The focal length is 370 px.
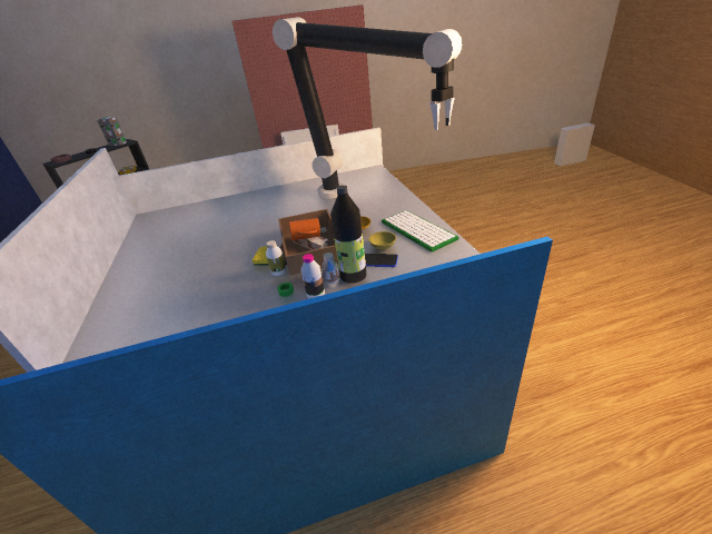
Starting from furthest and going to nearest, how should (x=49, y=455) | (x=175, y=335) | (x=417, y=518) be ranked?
(x=417, y=518) → (x=49, y=455) → (x=175, y=335)

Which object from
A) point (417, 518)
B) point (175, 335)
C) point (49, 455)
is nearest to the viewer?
point (175, 335)

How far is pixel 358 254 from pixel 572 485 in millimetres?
1175

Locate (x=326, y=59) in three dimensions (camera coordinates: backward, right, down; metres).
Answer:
(-2.599, -0.208, -1.460)

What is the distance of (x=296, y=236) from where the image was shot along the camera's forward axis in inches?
52.47

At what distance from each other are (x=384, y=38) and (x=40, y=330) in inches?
54.03

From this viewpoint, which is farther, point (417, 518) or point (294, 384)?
point (417, 518)

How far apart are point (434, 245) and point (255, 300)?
0.634 metres

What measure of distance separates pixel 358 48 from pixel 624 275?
208.9 centimetres

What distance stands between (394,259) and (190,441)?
0.791 meters

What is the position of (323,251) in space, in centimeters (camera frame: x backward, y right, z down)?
(-124.4, -11.1, -5.1)

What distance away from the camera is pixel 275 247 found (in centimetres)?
122.9

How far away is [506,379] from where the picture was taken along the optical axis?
3.938 feet

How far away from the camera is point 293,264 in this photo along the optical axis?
4.068 feet

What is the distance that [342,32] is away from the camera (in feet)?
4.391

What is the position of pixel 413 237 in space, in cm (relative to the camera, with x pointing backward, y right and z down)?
(-135.9, 21.1, -10.8)

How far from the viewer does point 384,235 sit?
137.9 cm

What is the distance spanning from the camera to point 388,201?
1.663m

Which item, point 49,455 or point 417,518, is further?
point 417,518

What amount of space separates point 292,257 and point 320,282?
0.544ft

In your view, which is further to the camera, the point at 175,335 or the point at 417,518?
the point at 417,518

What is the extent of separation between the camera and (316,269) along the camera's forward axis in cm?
109.3

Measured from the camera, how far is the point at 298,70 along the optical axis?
1493 mm
